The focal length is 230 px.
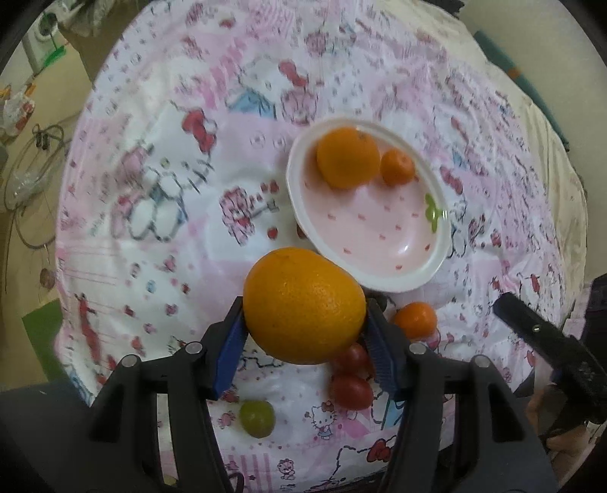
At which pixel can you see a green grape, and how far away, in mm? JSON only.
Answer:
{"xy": [257, 417], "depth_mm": 133}

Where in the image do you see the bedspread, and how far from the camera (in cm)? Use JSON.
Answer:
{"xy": [152, 247], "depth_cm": 14.7}

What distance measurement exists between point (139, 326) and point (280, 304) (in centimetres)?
12.4

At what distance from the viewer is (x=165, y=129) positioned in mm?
165

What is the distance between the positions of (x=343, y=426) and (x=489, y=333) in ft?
0.816

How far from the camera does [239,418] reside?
5.35 inches

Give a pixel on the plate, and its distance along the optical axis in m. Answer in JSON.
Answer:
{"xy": [436, 266], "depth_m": 0.217}

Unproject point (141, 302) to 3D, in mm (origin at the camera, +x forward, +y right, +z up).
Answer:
(135, -118, -42)

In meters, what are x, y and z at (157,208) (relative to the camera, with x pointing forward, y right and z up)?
(0.154, -0.114, 0.027)

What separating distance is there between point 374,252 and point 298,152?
0.400ft

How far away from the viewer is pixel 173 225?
0.507 feet

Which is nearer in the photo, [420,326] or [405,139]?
[420,326]

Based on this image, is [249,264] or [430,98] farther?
[430,98]

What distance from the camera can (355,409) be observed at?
157 millimetres

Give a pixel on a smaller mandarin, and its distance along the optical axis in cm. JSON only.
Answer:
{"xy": [397, 167], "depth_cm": 23.3}

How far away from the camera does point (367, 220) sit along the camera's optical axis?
9.29 inches

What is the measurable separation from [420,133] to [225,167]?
27.9 centimetres

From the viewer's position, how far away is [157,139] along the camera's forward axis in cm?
16.1

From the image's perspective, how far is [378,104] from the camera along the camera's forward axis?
0.276 meters

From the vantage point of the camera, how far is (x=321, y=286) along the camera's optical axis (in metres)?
0.095
